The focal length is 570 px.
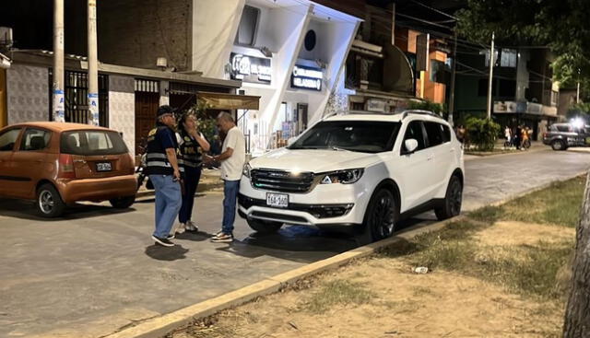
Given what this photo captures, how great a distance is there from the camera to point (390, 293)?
5.52 metres

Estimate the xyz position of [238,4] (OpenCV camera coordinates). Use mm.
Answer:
(-2134, -6211, 21391)

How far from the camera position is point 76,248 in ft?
24.7

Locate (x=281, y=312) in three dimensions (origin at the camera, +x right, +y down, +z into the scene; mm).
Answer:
(-117, 1258, 4973)

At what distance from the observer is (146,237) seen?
830 cm

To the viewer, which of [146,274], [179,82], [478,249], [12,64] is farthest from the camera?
[179,82]

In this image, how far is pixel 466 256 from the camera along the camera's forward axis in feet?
22.7

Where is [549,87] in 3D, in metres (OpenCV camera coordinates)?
(30.13, -9.70, 67.19)

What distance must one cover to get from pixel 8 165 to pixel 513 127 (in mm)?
54215

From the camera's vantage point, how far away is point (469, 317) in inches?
191

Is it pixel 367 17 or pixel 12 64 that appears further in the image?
pixel 367 17

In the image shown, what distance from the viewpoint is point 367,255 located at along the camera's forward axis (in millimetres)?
6965

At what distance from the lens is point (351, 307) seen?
5.07 meters

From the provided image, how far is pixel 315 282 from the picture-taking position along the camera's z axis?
5898 millimetres

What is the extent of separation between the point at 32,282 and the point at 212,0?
17.6 m

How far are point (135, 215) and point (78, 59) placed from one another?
760cm

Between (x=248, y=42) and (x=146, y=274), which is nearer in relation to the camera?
(x=146, y=274)

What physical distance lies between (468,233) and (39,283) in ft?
19.2

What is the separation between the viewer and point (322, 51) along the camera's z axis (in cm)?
3017

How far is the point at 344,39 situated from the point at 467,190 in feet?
54.0

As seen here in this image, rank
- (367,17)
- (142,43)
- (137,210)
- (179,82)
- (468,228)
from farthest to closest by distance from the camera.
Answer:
(367,17)
(142,43)
(179,82)
(137,210)
(468,228)

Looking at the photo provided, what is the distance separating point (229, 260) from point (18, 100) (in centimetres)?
1040
